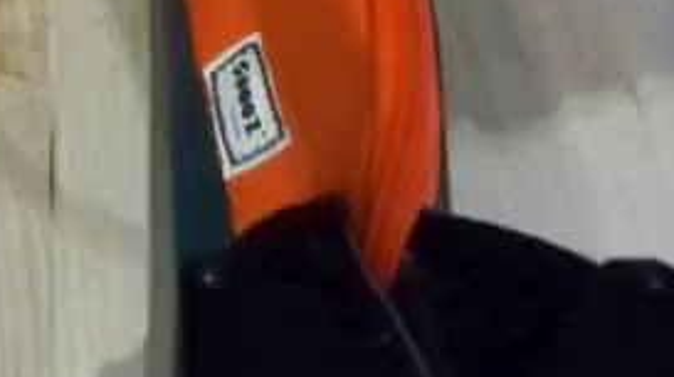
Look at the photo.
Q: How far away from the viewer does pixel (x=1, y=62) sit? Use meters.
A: 0.295 m
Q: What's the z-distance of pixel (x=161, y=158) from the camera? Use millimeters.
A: 296 mm
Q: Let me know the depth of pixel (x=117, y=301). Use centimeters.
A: 27.3 cm
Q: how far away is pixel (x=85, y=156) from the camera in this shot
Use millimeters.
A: 289 mm
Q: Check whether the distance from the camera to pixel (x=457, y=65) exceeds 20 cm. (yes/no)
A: Yes
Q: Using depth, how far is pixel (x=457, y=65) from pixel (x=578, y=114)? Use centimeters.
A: 4.6 cm
